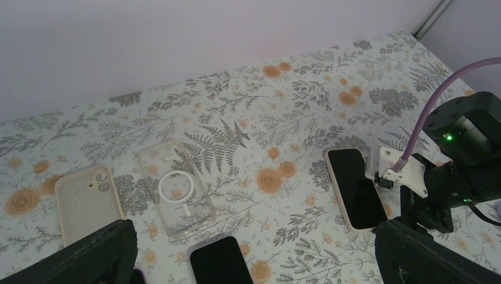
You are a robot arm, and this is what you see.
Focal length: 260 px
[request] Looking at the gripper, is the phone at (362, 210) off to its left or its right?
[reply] Right.
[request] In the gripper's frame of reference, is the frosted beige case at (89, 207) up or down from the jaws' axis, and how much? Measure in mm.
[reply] Down by 172 millimetres.
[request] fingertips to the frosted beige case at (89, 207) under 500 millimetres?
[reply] Yes.
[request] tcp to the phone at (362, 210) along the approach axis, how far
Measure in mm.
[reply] About 272 millimetres.
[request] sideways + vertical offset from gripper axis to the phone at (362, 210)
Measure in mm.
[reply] Right by 182 millimetres and down by 216 millimetres.
